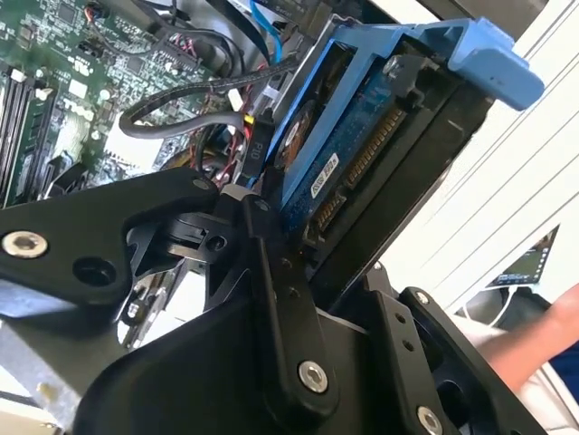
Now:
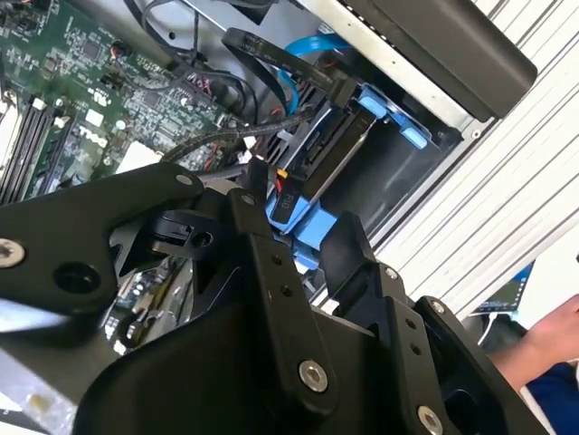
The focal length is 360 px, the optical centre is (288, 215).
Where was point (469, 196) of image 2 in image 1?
[482, 158]
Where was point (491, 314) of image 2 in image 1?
[511, 287]
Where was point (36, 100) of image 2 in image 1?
[15, 71]
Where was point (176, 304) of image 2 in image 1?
[169, 279]
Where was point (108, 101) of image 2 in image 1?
[90, 70]
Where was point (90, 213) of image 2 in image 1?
on the gripper
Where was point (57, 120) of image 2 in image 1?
[38, 91]
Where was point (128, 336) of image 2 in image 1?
[131, 315]
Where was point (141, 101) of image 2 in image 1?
[124, 69]
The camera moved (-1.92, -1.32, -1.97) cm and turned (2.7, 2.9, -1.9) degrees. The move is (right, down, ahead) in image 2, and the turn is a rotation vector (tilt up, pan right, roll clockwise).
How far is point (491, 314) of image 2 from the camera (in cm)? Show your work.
In image 1: (511, 287)
Lens distortion: small
With the camera's turn undone = (511, 287) rotated by (-2.7, -2.9, 1.9) degrees = (486, 309)
Shift in x = 486 − 491 = -5 px, too small to triangulate
Depth ≈ 62.6 cm
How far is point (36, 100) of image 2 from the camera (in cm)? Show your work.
In image 1: (15, 71)
Lens distortion: small
With the camera's turn undone = (15, 71) rotated by (-2.7, -2.9, 1.9) degrees = (-5, 76)
Shift in x = -5 − 36 = -41 px
Pixels from centre = -5 − 288 = -293 px
Depth = (focal length × move right − pixels from centre × move ahead) ÷ shift = (360 × (-1.92) − (-293) × (-1.97)) ÷ (-41) = (-691.2 − 577.21) ÷ (-41) = -1268.41 ÷ (-41) = 30.9 cm
